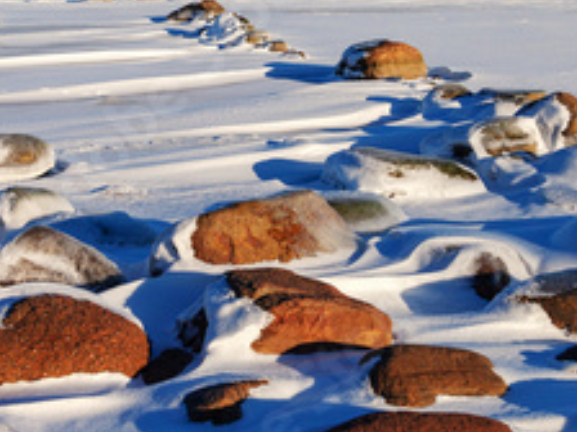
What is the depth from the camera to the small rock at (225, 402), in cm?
230.9
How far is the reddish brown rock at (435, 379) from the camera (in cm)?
234.6
